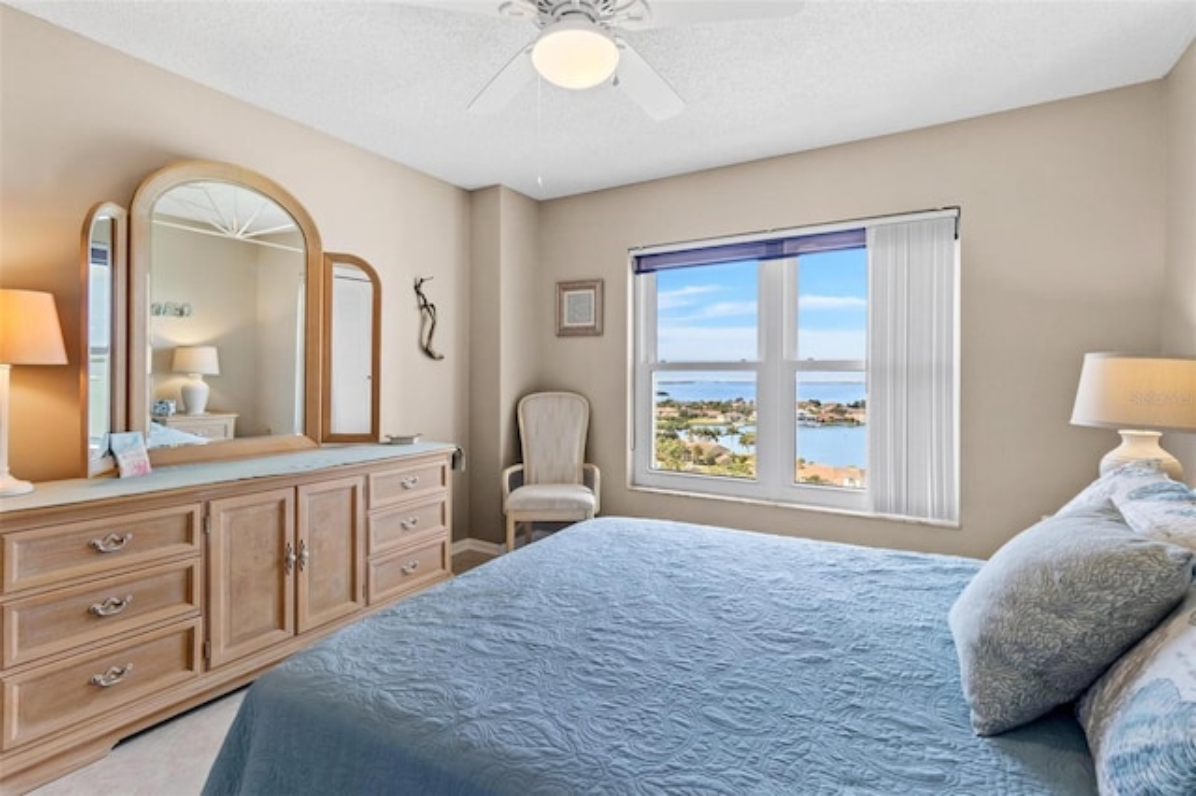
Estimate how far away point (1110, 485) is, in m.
1.455
